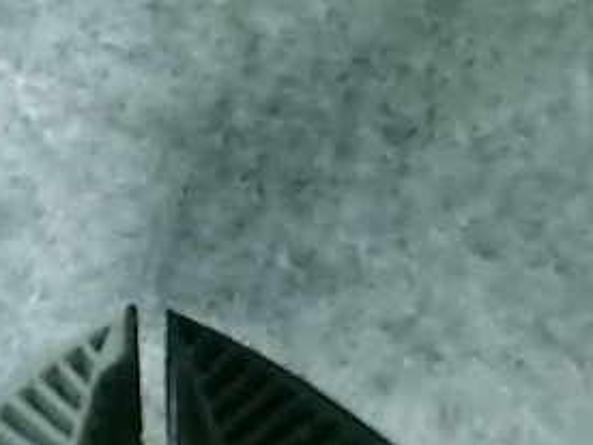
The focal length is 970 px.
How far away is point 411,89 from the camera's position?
127 mm

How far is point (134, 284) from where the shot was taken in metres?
0.132

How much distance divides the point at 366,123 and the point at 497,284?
1.15 inches

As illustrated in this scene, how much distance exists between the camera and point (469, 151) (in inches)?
5.10

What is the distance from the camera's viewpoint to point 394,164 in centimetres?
12.9

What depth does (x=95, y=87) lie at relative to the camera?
124mm

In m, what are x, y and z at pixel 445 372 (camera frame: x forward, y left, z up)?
(0.138, -0.021, -0.021)

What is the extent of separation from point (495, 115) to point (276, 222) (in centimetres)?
3.2

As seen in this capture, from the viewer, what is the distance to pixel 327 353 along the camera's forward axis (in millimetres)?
137

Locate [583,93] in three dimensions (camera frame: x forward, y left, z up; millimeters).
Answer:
(128, -37, 17)

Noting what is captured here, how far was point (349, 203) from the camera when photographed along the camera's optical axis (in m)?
0.130

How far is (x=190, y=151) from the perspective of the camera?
127 mm

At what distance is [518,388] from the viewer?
0.140 m

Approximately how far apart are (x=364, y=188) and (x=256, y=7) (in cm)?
2.8

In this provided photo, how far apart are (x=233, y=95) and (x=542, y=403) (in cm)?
6.2

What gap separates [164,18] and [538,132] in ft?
0.168

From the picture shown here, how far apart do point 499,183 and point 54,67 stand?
0.199 feet

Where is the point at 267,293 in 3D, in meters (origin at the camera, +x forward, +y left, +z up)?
(0.133, 0.004, -0.010)
